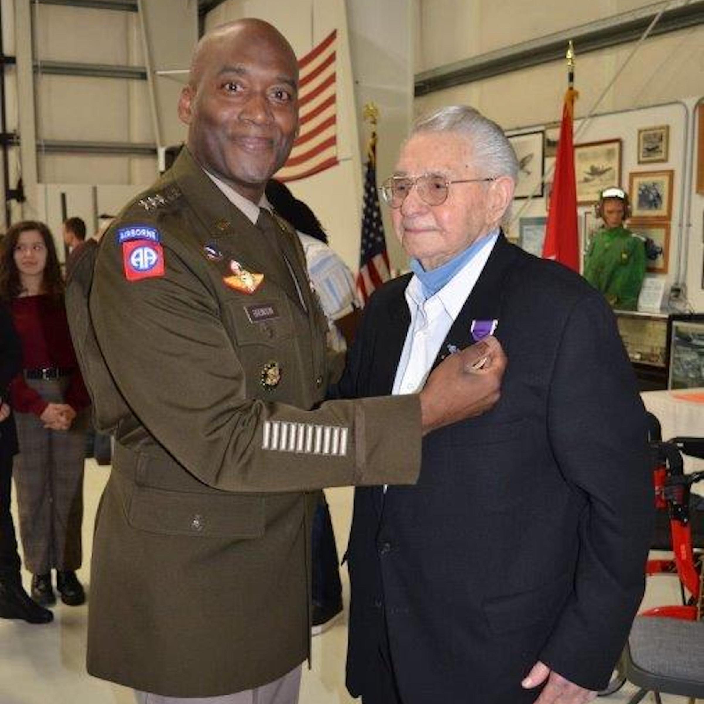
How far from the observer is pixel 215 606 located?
1413 millimetres

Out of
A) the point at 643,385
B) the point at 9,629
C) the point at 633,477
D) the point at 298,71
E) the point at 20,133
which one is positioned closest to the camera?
the point at 633,477

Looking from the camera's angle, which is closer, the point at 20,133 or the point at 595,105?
the point at 595,105

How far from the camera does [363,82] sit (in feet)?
24.1

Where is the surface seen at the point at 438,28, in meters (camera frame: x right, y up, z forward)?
(0.91, 3.39, 8.69)

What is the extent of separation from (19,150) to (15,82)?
38.8 inches

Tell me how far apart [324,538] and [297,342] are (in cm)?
201

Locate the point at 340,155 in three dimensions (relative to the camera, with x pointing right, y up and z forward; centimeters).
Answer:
(-11, 179, 756)

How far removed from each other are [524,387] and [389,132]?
6379 mm

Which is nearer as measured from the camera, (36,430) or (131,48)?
(36,430)

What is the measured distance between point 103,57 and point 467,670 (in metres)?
12.9

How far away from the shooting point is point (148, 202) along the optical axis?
53.8 inches

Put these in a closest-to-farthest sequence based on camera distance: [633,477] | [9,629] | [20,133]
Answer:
[633,477] → [9,629] → [20,133]

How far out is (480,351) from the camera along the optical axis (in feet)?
3.98

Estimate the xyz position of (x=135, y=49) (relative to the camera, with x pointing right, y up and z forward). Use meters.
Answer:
(-3.32, 4.64, 12.70)

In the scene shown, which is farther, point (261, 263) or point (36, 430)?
point (36, 430)

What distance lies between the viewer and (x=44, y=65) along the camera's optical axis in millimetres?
12047

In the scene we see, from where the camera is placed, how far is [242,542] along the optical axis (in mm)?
1414

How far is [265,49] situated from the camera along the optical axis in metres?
1.43

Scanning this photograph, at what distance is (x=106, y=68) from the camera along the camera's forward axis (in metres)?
12.5

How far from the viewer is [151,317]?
124 centimetres

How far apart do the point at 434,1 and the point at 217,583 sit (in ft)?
27.8

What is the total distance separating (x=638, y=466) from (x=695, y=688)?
0.82 metres
